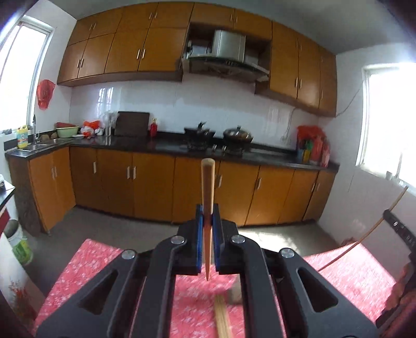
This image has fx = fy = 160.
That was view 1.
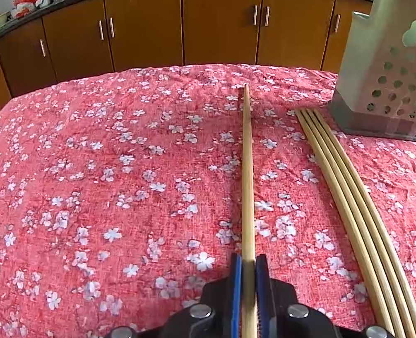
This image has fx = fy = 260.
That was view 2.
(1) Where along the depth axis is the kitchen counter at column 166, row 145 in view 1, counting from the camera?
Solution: roughly 1.44m
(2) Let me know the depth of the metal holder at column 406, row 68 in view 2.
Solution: roughly 0.15m
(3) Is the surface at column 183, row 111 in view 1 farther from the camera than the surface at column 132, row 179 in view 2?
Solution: yes
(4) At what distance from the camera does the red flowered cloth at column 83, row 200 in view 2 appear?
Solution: roughly 0.16m
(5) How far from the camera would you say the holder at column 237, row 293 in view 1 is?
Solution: roughly 0.28m
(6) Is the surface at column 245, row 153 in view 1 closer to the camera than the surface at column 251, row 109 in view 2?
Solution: no
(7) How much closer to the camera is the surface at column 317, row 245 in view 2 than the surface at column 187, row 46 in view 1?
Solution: 1.21m
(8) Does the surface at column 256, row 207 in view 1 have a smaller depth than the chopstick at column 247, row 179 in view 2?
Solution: no
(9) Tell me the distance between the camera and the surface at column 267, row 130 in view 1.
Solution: roughly 1.89m
